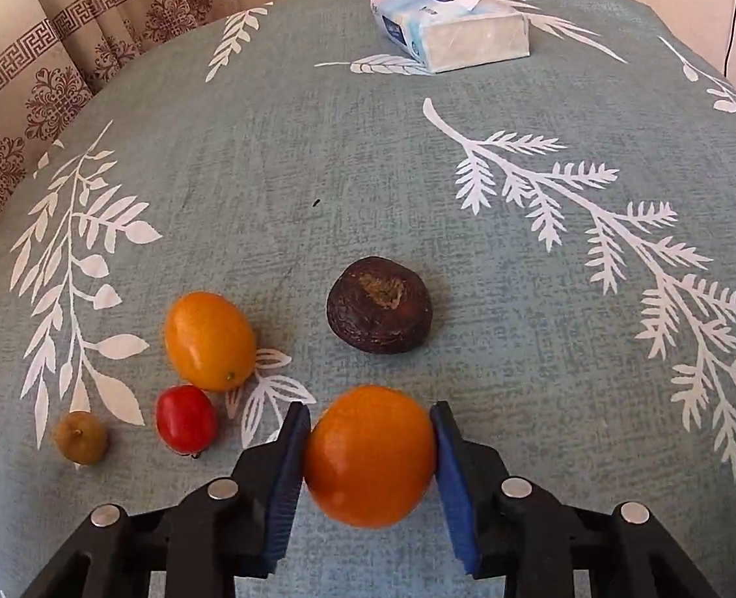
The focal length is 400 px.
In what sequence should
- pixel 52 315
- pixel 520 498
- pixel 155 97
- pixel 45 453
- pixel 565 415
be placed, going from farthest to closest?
pixel 155 97 > pixel 52 315 > pixel 45 453 > pixel 565 415 > pixel 520 498

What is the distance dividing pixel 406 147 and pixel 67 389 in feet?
0.809

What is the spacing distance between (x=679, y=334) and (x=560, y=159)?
11.6 centimetres

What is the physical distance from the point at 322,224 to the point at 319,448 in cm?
12.8

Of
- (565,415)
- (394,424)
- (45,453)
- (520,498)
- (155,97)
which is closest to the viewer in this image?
(520,498)

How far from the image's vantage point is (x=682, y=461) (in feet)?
0.350

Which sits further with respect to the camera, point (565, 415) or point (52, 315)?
point (52, 315)

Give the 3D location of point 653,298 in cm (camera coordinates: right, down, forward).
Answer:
(12.7, -0.2, 14.5)

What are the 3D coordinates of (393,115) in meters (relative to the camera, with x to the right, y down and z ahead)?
(0.017, -0.121, 0.244)

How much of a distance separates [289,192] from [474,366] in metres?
0.144

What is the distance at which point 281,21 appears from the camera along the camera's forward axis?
1.239 ft

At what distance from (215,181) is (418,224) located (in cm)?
14.4

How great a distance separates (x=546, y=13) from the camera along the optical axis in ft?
1.031

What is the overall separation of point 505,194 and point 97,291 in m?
0.250

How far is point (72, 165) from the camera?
0.326 metres

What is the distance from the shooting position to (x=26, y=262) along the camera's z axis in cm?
25.6

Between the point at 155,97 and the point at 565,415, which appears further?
the point at 155,97

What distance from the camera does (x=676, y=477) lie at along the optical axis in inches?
4.12

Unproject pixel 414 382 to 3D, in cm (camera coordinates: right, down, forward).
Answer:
(1.8, 3.2, 15.0)

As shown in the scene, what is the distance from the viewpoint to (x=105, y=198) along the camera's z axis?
0.900 ft

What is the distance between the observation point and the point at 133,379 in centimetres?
17.6

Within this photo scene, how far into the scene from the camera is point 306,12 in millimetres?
374
